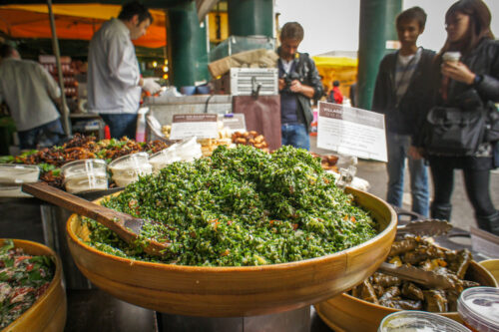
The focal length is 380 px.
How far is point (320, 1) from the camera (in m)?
1.279
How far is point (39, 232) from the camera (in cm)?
102.6
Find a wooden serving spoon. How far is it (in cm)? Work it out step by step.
Position in the image: (97, 214)
Opposite edges: (24, 183), (167, 246)
Apparent span = sqrt((167 - 24)**2 + (246 - 183)**2) = 156 px
Actual span ~ 27.2 cm
Depth = focal length * actual span / apparent span = 380 * 27.2 / 156 = 66.3 cm
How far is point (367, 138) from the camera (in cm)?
115.5
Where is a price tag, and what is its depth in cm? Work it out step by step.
Position in the image: (351, 132)
Opposite edges: (318, 118), (385, 146)
Apparent span = sqrt((385 - 318)**2 + (146 - 118)**2) = 73 px
Actual span ~ 22.1 cm
Depth = focal length * actual span / apparent span = 380 * 22.1 / 73 = 115.0 cm
